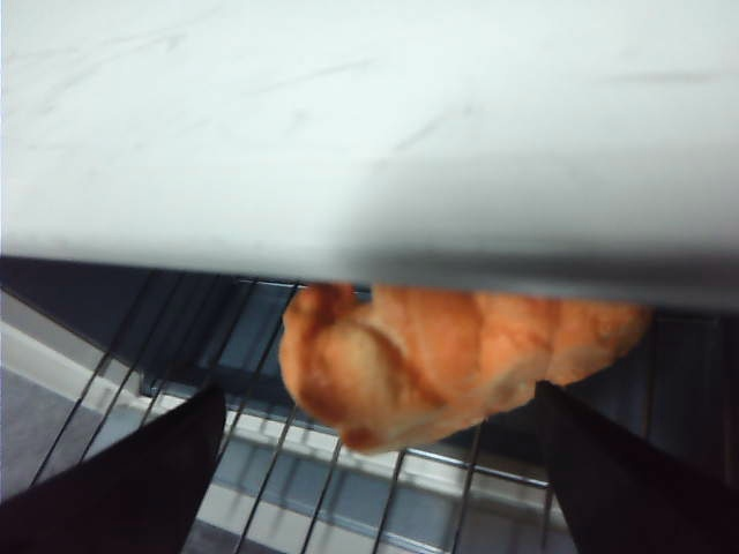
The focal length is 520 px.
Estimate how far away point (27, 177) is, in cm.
9.2
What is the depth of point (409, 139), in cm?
6.0
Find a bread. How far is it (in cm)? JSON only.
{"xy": [450, 357], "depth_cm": 13.6}
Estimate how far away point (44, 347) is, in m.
0.228
